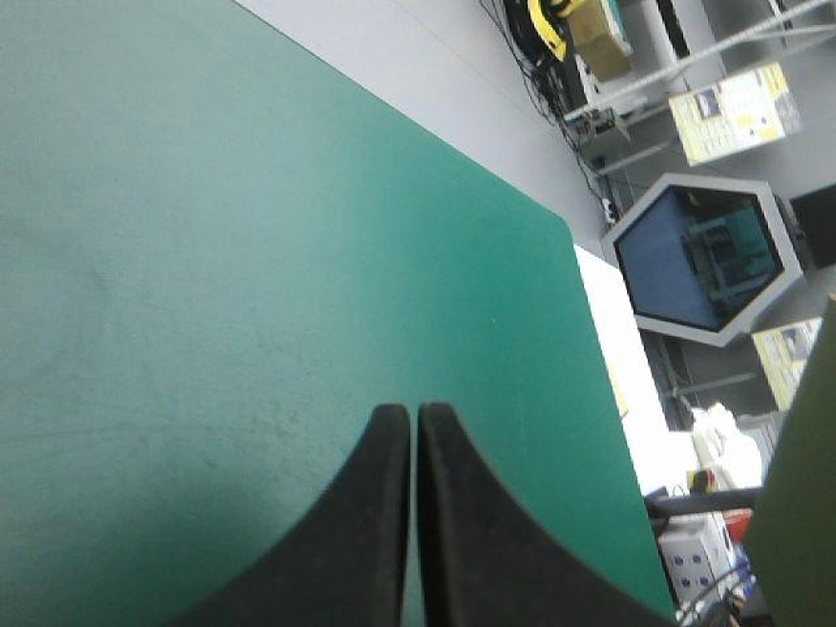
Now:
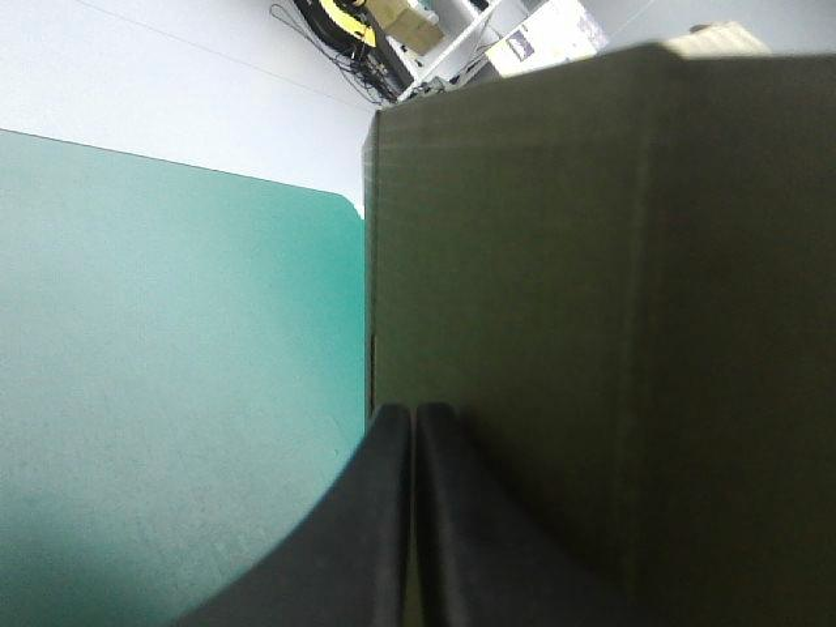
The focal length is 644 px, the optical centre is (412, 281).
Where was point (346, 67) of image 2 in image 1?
[528, 72]
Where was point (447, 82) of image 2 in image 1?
[618, 116]
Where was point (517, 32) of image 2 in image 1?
[710, 90]
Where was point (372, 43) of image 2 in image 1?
[561, 57]
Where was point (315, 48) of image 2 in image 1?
[506, 46]
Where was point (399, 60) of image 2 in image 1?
[578, 80]
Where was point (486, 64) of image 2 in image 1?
[664, 110]
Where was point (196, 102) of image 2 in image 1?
[393, 67]
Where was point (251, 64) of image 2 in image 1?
[448, 44]
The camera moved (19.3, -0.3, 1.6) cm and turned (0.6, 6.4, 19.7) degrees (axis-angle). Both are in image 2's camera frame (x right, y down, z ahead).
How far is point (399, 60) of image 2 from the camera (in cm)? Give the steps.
Same point in image 1: (578, 80)
Lens distortion: small
Without the rotation = (578, 80) rotated by (-0.6, -6.4, -19.7) degrees = (430, 59)
Parallax in x = 430 - 399 = 31 px
Pixels from centre = 430 - 412 = 18 px
Depth = (focal length * move right - pixels from centre * move ahead) / parallax = (644 * 19.3 - 18 * 1.6) / 31 = (12429.2 - 28.8) / 31 = 12400.4 / 31 = 400.0 cm
